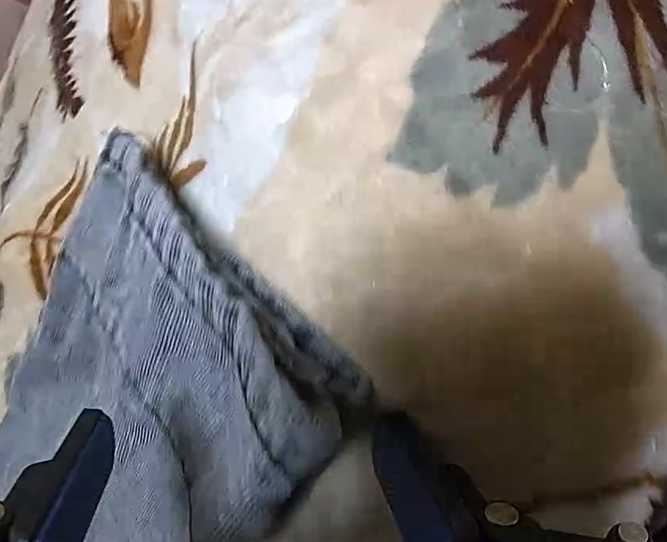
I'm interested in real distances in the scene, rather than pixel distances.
Straight-line distance, pixel (39, 362) to pixel (4, 189): 23.6 centimetres.
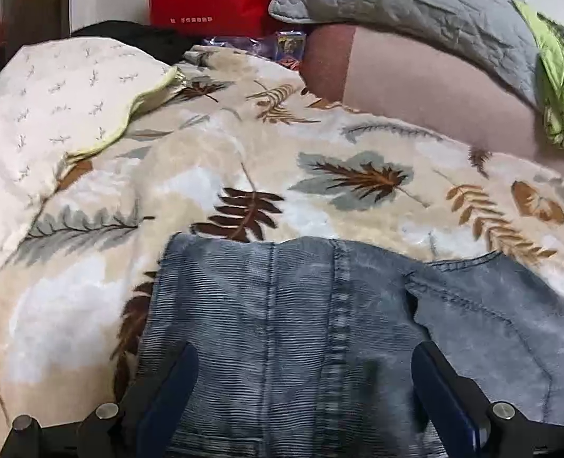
Straight-line distance, pixel (477, 235) to pixel (199, 141): 29.5 centimetres.
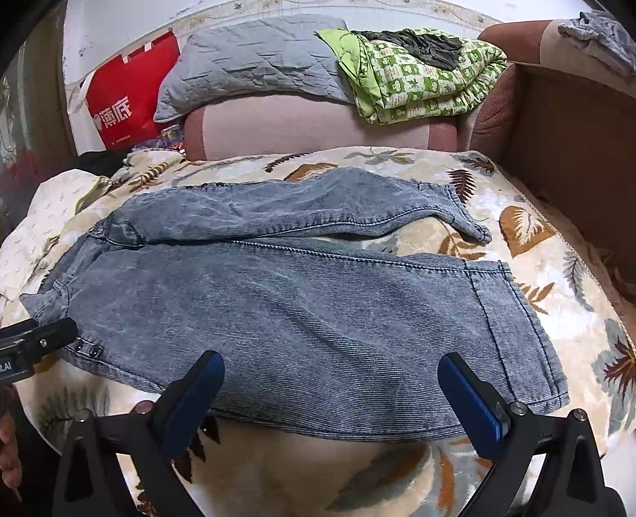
Straight-line distance, pixel (422, 66) to pixel (399, 252): 51.1 centimetres.
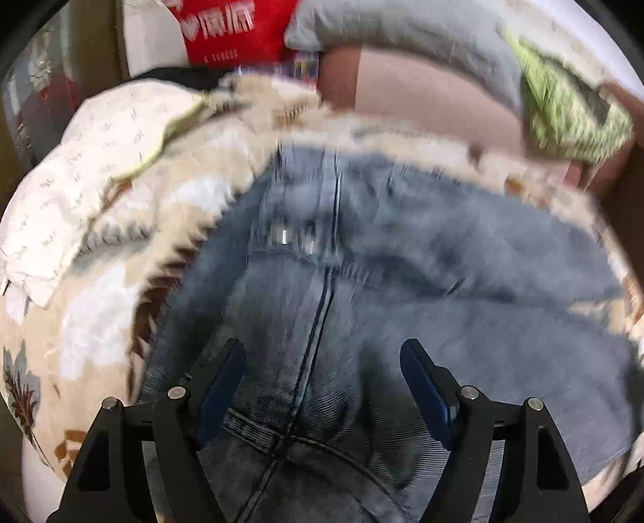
Straight-line distance, pixel (435, 185) to pixel (321, 213): 10.8 centimetres.
